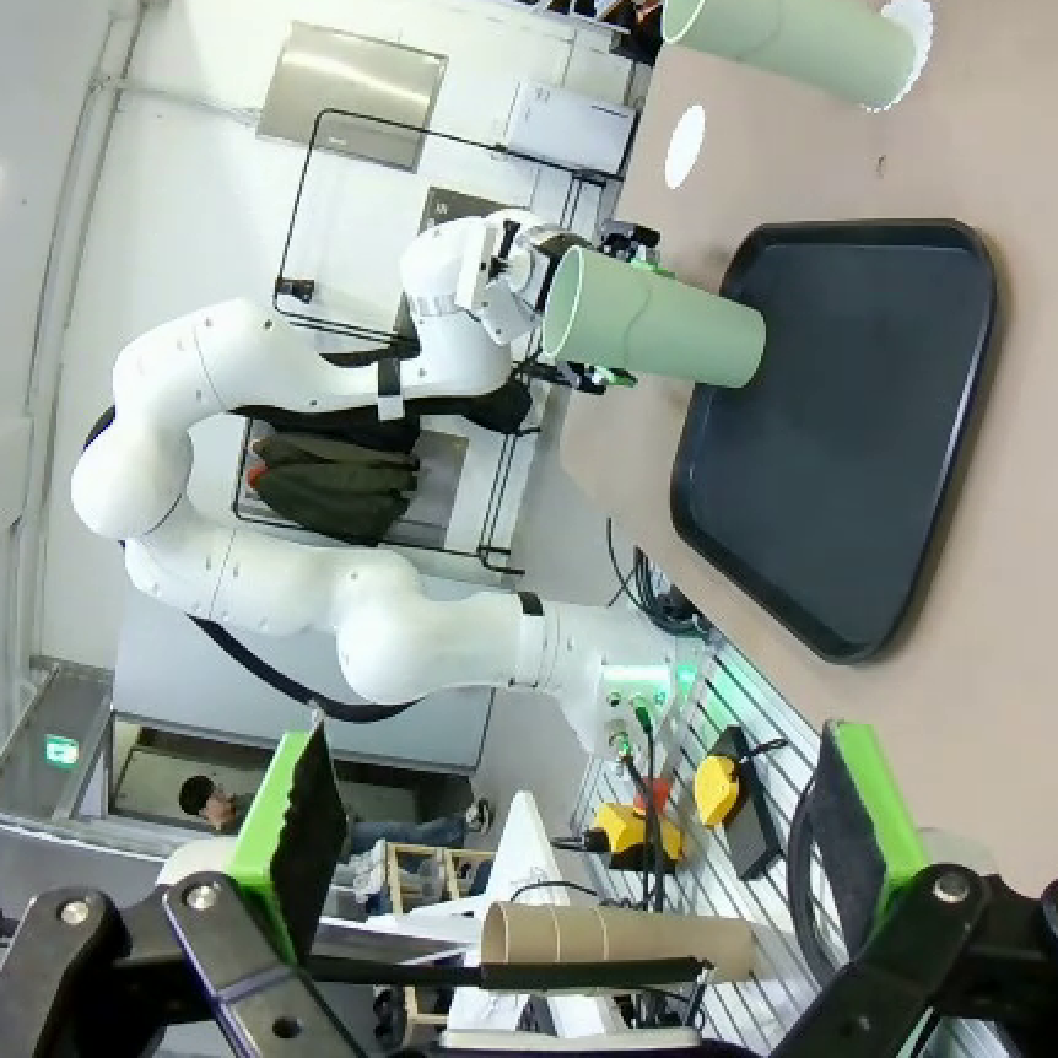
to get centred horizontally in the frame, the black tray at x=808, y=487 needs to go left.
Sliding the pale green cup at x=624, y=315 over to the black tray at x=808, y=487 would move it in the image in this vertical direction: down.
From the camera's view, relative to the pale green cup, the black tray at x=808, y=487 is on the right.
